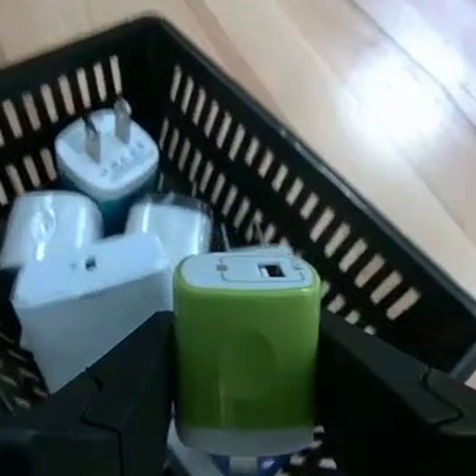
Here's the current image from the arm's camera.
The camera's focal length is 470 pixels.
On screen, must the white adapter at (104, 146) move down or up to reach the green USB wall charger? Down
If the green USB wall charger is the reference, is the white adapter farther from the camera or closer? Farther
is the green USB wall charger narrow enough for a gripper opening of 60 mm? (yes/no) Yes
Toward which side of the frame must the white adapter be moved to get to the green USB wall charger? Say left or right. Right
